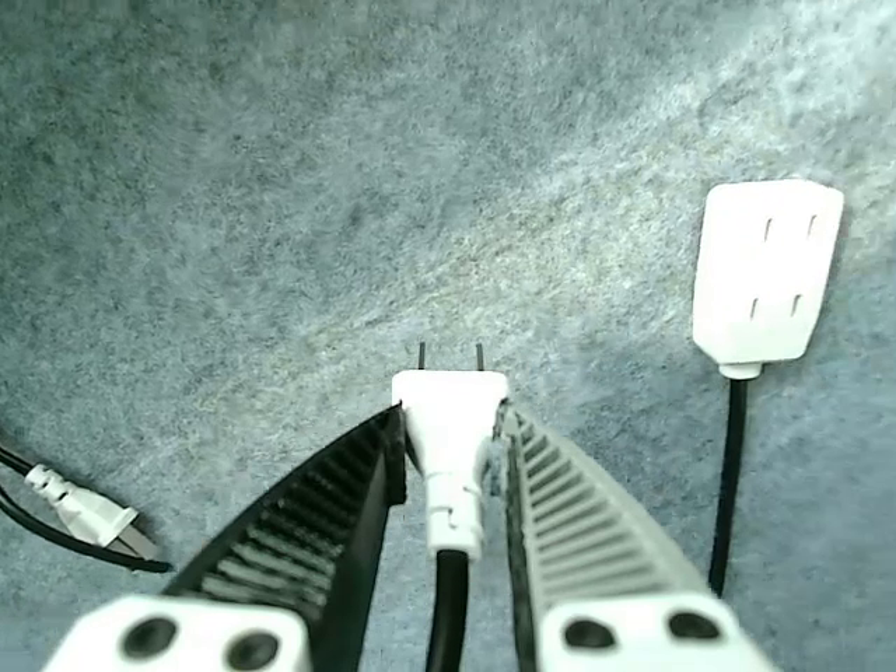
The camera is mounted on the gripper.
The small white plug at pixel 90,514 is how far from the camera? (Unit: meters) 0.228
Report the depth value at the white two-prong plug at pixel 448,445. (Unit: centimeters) 12.6
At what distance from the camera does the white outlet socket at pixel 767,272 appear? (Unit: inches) 6.8
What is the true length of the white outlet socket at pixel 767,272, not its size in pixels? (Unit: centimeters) 5.1
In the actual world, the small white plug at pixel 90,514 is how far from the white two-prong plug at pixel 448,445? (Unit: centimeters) 16.9
